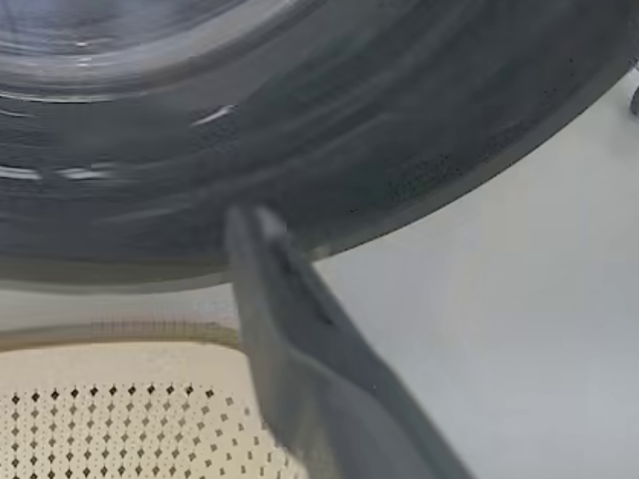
Q1. how far is the surface at (78,433) from the surface at (502,313) in real life
(in m) Just the number.
A1. 0.416

Q2. I want to know how far the surface at (519,220) is from the surface at (462,290). (in m) Just the number.
A2. 0.143

Q3. i need the depth for the surface at (612,246)
(in m) Just the number.
A3. 0.867

Q4. In this picture, how far from the camera is the surface at (592,324) (m)? Just the number.
A4. 0.767

Q5. Which lies at a shorter distance from the camera: the surface at (78,433) or the surface at (502,313)?
A5. surface at (78,433)

